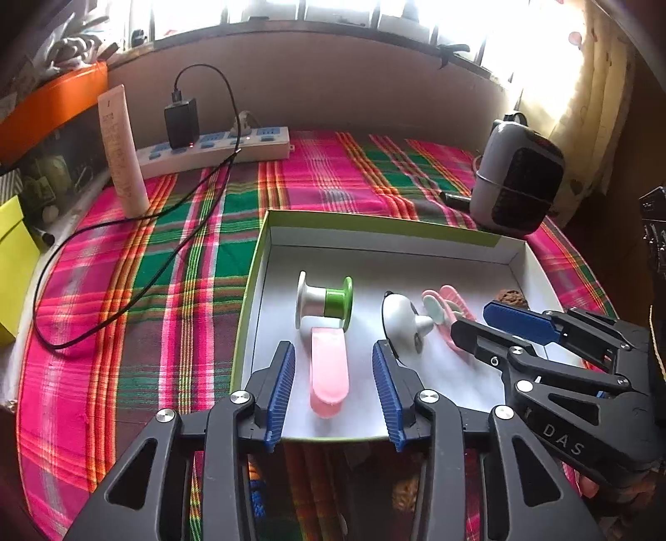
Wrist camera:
[INFO] nearer the camera, the spot at pixel (361, 154) or the spot at pixel (373, 499): the spot at pixel (373, 499)
[INFO] far object the spot at pixel (525, 231) vs the spot at pixel (382, 165): the spot at pixel (382, 165)
[INFO] est. distance the spot at pixel (273, 171) to the spot at pixel (525, 231): 32.1 cm
[INFO] measured distance the spot at pixel (382, 165) to the spot at pixel (255, 271): 27.0 cm
